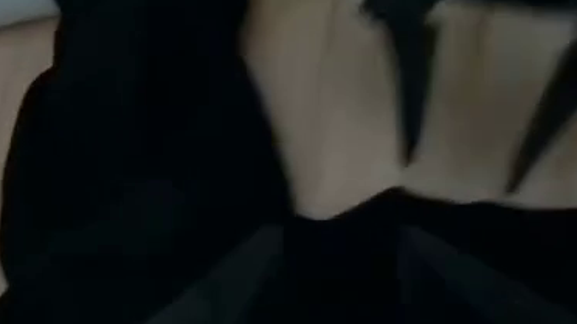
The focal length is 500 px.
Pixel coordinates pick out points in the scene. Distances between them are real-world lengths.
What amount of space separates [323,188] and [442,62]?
0.10m

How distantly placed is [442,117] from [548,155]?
0.06 meters

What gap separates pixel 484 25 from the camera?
0.29 meters

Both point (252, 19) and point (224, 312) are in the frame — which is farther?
point (252, 19)

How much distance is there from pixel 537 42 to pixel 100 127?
26.2cm

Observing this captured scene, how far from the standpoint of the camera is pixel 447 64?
292mm

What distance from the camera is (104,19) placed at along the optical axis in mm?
316

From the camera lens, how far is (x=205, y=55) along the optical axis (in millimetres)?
315

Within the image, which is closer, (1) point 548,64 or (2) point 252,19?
(1) point 548,64

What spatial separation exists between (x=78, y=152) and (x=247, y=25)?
135mm

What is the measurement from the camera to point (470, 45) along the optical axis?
0.29 metres

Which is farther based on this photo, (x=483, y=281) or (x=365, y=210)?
(x=365, y=210)

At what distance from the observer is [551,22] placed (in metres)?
0.28

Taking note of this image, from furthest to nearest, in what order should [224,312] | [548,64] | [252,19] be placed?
[252,19], [548,64], [224,312]

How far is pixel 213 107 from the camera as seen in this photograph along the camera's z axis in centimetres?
30.9

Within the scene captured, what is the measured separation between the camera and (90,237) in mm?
294

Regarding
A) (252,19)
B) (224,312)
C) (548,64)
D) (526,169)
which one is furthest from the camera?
(252,19)

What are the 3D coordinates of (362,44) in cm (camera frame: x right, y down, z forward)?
(4.6, -7.3, 30.9)

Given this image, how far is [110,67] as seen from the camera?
31.1 cm

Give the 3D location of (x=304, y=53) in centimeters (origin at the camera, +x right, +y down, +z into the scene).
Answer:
(1.1, -6.9, 31.8)

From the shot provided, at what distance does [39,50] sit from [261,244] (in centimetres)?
34.5

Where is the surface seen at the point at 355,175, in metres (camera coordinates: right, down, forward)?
(0.039, 0.008, 0.287)

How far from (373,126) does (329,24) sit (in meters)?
0.08
